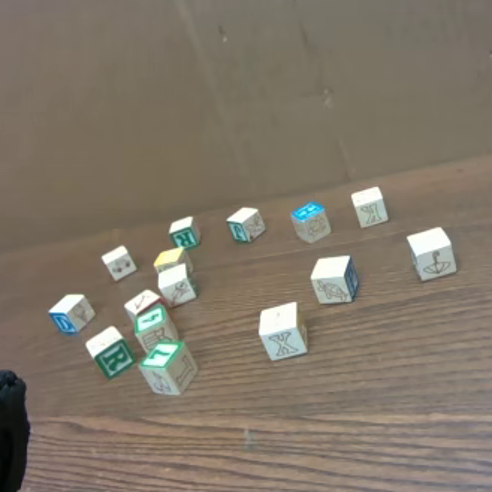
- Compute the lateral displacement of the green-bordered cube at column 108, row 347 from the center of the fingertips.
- Left 0.15 m
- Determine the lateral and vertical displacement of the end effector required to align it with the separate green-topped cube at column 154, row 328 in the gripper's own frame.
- Left 0.11 m / down 0.19 m
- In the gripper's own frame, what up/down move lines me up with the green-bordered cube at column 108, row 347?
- Down 0.21 m
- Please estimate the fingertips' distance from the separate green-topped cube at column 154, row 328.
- Roughly 0.36 m
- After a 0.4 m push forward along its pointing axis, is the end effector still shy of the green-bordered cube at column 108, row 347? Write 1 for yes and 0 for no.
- 0
